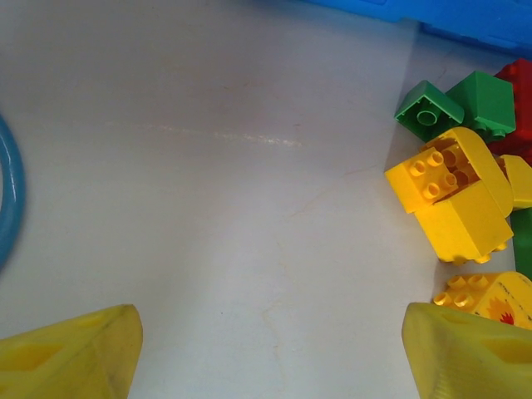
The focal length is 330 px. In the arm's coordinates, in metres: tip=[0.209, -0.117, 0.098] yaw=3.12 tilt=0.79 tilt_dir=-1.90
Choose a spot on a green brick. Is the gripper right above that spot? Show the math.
Green brick: at (519, 218)
Where the gripper would land: (226, 311)
Offset right in the image ≈ 0.206 m
Offset up in the image ≈ 0.058 m
Image right, in the arm's axes = (cos(yaw), sin(yaw)) = (cos(3.12), sin(3.12)) = (-1.000, 0.022)
Image up, in the arm's axes = (-sin(yaw), cos(yaw)) = (-0.022, -1.000)
Move = offset right * image right + offset up * image up = 0.206 * (-1.000, 0.022) + 0.058 * (-0.022, -1.000) = (-0.207, -0.053) m
Target = tip + move = (0.209, -0.117) + (-0.207, -0.053) = (0.002, -0.170) m
Length of the move = sqrt((-0.207)^2 + (-0.053)^2) = 0.214 m
Lined up (within 0.02 m)? 0.214 >= 0.02, so no
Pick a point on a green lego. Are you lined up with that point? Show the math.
Green lego: at (427, 112)
Where the gripper would land: (226, 311)
Offset right in the image ≈ 0.131 m
Offset up in the image ≈ 0.126 m
Image right, in the arm's axes = (cos(yaw), sin(yaw)) = (cos(3.12), sin(3.12)) = (-1.000, 0.022)
Image up, in the arm's axes = (-sin(yaw), cos(yaw)) = (-0.022, -1.000)
Move = offset right * image right + offset up * image up = 0.131 * (-1.000, 0.022) + 0.126 * (-0.022, -1.000) = (-0.134, -0.123) m
Target = tip + move = (0.209, -0.117) + (-0.134, -0.123) = (0.075, -0.240) m
Length of the move = sqrt((-0.134)^2 + (-0.123)^2) = 0.182 m
Lined up (within 0.02 m)? 0.182 >= 0.02, so no
